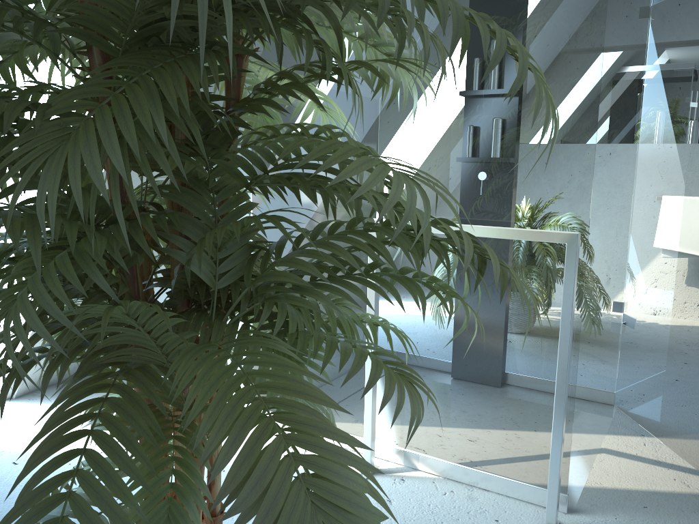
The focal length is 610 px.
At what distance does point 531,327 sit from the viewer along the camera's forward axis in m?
1.81

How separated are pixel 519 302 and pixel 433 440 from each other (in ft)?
1.87

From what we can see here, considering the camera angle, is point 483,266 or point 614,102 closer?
point 483,266

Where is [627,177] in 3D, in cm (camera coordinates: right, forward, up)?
(117, 254, 36)

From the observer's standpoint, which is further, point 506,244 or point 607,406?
point 607,406

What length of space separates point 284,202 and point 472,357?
874mm

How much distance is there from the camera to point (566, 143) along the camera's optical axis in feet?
5.58

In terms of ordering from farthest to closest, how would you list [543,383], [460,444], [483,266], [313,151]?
[460,444], [543,383], [483,266], [313,151]

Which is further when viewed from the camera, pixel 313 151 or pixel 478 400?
pixel 478 400

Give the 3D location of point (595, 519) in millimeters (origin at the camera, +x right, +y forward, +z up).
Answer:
(732, 1801, -767)

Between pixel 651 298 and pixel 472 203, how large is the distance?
1.03 metres

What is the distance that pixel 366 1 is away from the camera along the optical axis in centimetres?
82

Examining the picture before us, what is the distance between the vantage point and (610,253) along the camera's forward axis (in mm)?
2613

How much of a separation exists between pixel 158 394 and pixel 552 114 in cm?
63

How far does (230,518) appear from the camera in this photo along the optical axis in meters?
1.77

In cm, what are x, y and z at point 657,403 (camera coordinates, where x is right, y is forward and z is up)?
(120, 235, -55)

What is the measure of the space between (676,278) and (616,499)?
847 mm

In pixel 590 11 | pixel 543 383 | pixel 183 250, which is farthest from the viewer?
pixel 543 383

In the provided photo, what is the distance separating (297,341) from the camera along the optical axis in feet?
2.69

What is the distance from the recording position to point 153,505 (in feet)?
2.32

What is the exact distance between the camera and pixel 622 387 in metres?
2.62

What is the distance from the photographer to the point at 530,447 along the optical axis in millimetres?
1863

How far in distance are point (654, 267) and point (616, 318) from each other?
34cm
